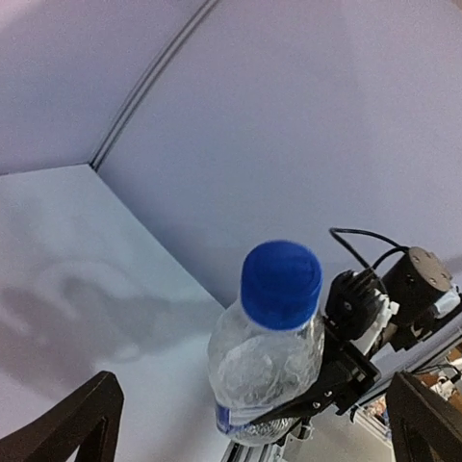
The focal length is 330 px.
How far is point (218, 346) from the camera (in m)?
0.15
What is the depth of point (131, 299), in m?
0.60
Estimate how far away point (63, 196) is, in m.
0.66
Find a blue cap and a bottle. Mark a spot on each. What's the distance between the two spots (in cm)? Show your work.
Blue cap: pixel (281, 271), depth ~ 11.8 cm
Bottle: pixel (267, 341), depth ~ 13.5 cm
Difference in the image plane ~ 3.3 cm
Depth difference = 13.5 - 11.8 = 1.7 cm
Straight-line distance = sqrt(difference in the image plane**2 + depth difference**2) = sqrt(3.3**2 + 1.7**2) = 3.7 cm
